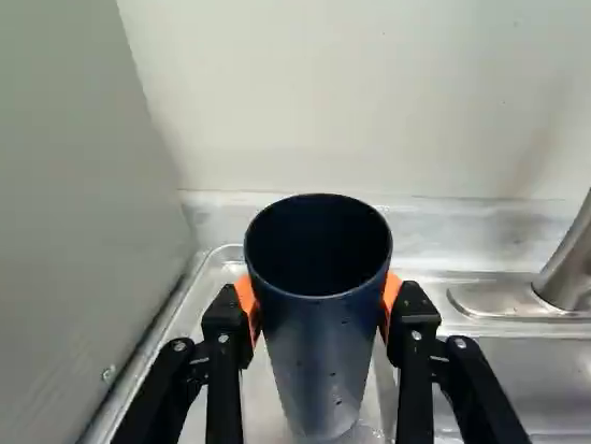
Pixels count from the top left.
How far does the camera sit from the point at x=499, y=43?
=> 26 centimeters
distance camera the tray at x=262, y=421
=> 23 centimeters
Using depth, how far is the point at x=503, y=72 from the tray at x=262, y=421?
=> 44 centimeters
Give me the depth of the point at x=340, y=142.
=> 34 centimeters
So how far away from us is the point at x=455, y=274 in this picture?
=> 36 centimeters
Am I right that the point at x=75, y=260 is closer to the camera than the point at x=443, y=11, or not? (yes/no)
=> yes
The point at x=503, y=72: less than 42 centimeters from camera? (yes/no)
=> yes
